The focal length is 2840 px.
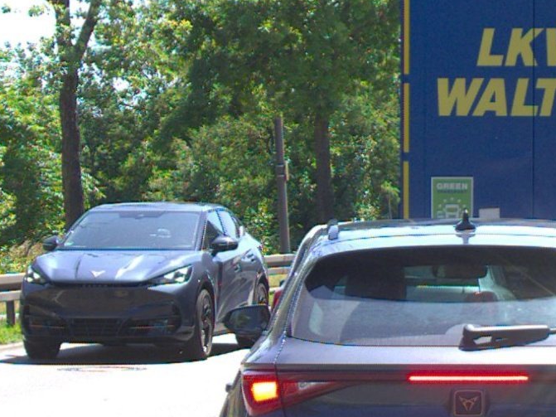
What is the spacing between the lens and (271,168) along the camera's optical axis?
210 ft

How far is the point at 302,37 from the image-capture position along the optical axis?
4885 cm

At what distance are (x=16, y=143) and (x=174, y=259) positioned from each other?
20.6 meters

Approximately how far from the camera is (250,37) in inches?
1990

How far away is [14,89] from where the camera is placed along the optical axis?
4964 centimetres

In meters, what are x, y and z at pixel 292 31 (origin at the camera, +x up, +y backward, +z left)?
(2.99, -48.50, -0.25)

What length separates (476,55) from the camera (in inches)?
1061

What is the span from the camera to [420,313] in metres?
9.10

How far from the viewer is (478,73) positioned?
2692cm

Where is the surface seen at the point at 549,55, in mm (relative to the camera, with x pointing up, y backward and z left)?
(1436, -26806, -2567)

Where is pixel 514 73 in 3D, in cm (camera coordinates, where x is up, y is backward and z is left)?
(127, -2686, -224)

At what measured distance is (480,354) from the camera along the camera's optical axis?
9.09 meters

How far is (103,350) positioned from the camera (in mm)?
29557
